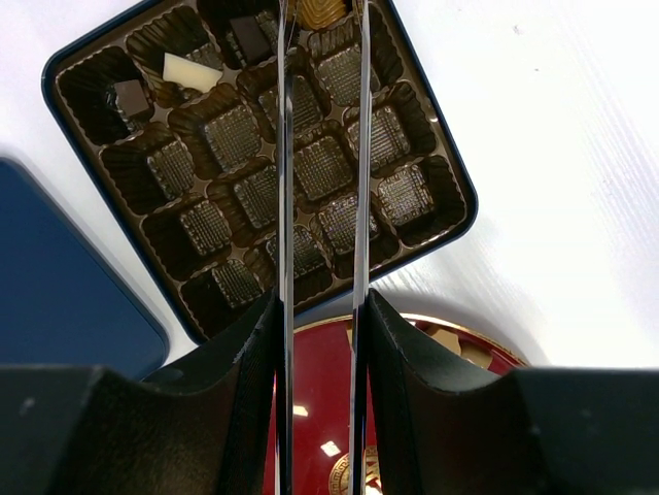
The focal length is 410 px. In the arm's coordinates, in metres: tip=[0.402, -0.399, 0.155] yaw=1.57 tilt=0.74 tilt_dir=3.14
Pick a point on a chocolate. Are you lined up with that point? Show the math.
Chocolate: at (252, 41)
Going straight down, the gripper lands at: (323, 251)
Gap right in the image ≈ -0.040 m
Gap up in the image ≈ 0.125 m
Image right, in the arm's axes = (cos(yaw), sin(yaw)) = (cos(1.57), sin(1.57)) = (0.001, 1.000)
Image up, in the arm's axes = (-sin(yaw), cos(yaw)) = (-1.000, 0.001)
Move = gap right * image right + gap up * image up = -0.040 * (0.001, 1.000) + 0.125 * (-1.000, 0.001) = (-0.125, -0.040) m
Target = tip + move = (0.402, -0.399) + (-0.125, -0.040) = (0.277, -0.439) m
Distance to move = sqrt((-0.125)^2 + (-0.040)^2) = 0.131 m
Lined up (within 0.02 m)? 0.131 >= 0.02, so no
